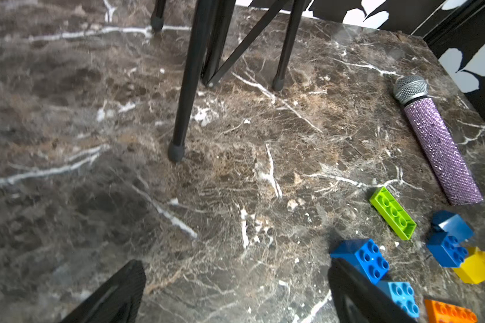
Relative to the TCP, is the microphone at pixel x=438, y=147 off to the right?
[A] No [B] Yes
B
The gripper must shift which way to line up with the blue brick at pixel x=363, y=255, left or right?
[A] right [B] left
A
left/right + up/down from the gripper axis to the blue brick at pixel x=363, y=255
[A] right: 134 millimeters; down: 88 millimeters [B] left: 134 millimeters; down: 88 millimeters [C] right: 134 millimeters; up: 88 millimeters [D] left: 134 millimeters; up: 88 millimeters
A
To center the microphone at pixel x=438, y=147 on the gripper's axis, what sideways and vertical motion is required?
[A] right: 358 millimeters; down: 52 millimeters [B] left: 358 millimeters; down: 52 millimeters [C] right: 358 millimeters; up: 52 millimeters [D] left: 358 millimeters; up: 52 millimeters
A
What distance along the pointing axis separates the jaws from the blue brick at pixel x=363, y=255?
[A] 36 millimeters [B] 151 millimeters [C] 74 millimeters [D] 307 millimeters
C
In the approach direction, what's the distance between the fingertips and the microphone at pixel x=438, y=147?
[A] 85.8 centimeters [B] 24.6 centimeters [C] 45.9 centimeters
B
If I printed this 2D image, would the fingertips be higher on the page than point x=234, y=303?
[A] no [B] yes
B
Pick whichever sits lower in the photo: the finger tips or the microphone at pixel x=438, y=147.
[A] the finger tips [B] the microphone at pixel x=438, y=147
A
